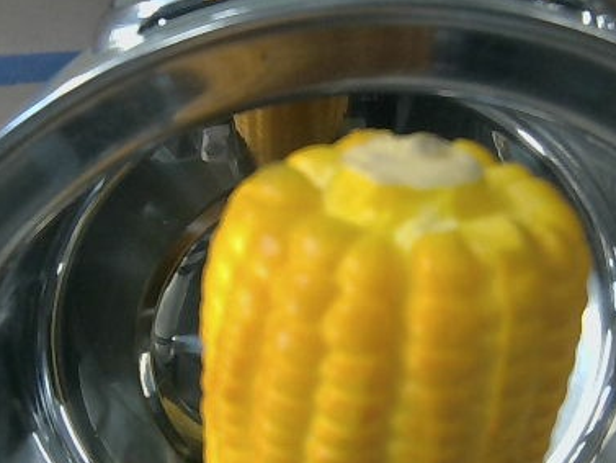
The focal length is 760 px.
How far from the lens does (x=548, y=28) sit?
0.138m

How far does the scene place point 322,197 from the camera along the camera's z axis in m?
0.106

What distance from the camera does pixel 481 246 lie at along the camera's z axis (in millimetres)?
99

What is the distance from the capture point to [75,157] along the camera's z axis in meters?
0.146

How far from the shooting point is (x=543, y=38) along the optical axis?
13.9cm

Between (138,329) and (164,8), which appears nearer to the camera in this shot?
(164,8)

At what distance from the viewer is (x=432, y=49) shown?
0.462ft

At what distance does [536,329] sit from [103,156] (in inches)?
3.52

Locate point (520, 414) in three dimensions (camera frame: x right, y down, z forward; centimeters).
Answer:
(3.0, 2.6, 10.5)

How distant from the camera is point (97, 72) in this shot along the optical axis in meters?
0.138

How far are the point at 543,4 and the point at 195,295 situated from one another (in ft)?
0.490

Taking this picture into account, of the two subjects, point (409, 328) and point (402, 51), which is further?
point (402, 51)

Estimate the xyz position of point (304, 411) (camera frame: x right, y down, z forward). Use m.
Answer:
(0.000, 0.024, 0.102)

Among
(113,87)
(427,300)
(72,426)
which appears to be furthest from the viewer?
(72,426)

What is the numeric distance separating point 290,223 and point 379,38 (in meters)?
0.053

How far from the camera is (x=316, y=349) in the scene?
3.88 inches

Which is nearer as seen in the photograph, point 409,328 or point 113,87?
point 409,328

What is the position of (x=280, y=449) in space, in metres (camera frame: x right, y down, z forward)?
(-0.004, 0.031, 0.106)

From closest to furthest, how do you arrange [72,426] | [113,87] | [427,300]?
[427,300] → [113,87] → [72,426]

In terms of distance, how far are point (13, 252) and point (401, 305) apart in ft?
0.310

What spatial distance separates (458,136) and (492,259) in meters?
0.124

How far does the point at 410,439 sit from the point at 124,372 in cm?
17.5

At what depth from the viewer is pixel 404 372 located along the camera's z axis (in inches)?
3.86
